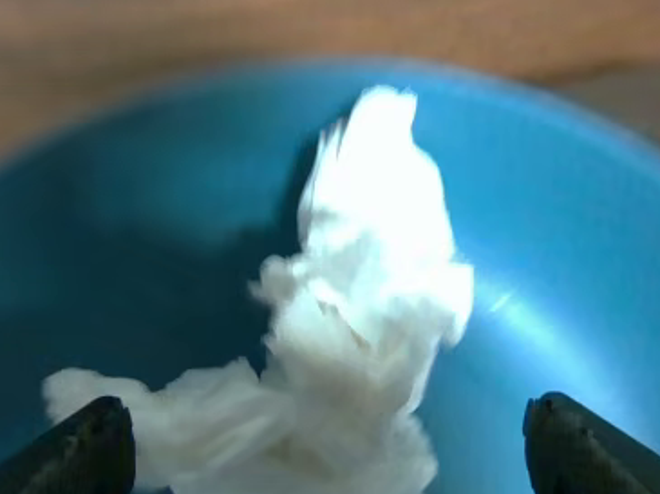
how much further does the gripper need to advance to be level with the dark blue plate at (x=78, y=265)
Answer: 3.0 cm
How far apart sideways are the gripper tips and the dark blue plate, and in what direction?
Answer: 4.8 cm left
